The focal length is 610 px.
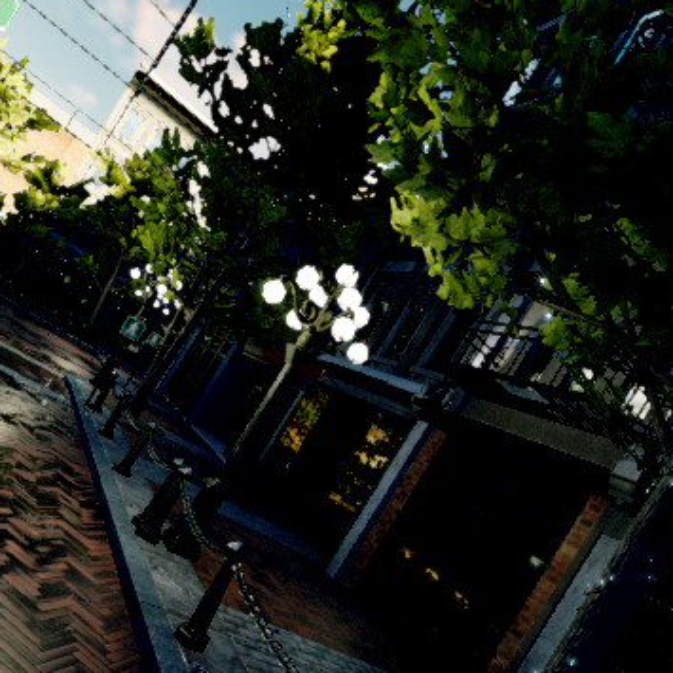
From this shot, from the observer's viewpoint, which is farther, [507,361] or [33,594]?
[507,361]

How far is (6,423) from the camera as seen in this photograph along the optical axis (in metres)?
7.80

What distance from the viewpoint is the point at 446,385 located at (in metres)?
11.0

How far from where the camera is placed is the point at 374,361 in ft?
44.5

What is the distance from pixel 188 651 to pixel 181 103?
34.5m

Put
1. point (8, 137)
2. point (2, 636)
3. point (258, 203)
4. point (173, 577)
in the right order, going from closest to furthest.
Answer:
point (2, 636), point (173, 577), point (258, 203), point (8, 137)

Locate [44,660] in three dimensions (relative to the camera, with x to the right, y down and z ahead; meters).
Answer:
(-1.78, 1.97, 3.35)

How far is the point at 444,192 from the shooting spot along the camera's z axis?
12.7 ft

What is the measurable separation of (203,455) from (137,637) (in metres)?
10.6

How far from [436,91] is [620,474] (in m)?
11.8

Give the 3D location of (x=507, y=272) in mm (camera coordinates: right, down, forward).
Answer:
(3109, -1088, 11692)

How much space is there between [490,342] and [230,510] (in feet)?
17.8

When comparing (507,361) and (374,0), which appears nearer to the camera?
(374,0)

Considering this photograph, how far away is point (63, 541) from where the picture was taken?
205 inches

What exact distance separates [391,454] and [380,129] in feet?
23.8

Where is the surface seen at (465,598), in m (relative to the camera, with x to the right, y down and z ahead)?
(1.81, 3.71, 8.19)

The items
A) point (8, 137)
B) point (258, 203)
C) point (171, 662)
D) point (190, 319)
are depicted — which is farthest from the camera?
point (8, 137)

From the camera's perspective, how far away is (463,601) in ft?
26.8

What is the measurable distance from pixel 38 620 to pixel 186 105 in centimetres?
3490

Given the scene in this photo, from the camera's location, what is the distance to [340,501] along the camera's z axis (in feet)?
37.7

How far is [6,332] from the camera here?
16209 mm

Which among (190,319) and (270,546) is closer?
(270,546)

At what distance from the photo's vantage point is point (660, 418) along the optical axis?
4.12m
